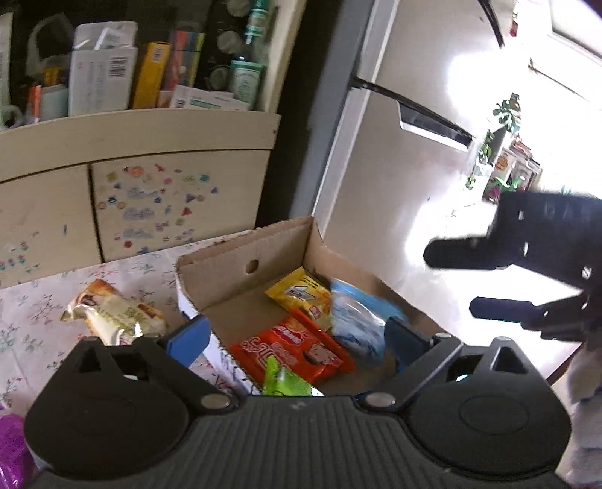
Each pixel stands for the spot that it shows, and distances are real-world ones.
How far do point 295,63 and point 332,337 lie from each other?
46.3 centimetres

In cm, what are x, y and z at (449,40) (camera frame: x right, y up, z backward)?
(28.1, 39.4, -35.0)

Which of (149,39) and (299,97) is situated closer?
(149,39)

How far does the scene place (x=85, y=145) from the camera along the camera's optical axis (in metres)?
0.24

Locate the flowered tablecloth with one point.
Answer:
(30, 300)

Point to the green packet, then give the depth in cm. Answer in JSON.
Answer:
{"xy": [285, 382], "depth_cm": 18.8}

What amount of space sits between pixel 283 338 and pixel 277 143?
39.3 cm

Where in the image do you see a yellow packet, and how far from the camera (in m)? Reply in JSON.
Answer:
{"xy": [301, 292], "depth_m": 0.337}

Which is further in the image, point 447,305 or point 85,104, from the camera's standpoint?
point 447,305

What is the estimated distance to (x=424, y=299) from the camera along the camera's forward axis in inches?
39.03

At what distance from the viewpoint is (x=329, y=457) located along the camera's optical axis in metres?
0.04

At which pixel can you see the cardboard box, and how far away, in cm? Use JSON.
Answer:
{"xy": [240, 245], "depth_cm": 29.6}

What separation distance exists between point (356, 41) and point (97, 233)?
47.0 centimetres

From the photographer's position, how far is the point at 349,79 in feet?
1.21

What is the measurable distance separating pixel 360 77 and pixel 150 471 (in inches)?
17.55

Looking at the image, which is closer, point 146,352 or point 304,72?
point 146,352

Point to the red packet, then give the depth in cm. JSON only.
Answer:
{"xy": [297, 351], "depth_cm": 25.2}

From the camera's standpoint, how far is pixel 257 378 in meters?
0.22

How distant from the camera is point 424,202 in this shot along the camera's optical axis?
0.65m

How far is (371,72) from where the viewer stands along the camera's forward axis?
32.1 cm

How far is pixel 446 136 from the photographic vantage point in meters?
0.54

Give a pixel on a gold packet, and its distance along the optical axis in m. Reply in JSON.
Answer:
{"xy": [113, 314], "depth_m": 0.222}

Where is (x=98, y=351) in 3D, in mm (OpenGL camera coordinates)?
(-66, -33, -71)
